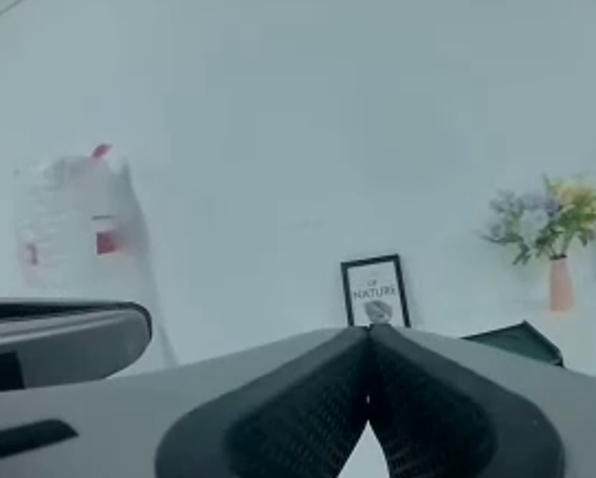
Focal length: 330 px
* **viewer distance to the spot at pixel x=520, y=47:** 66 cm
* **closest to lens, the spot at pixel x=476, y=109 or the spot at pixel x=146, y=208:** The spot at pixel x=476, y=109
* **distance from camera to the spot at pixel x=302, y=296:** 89 cm
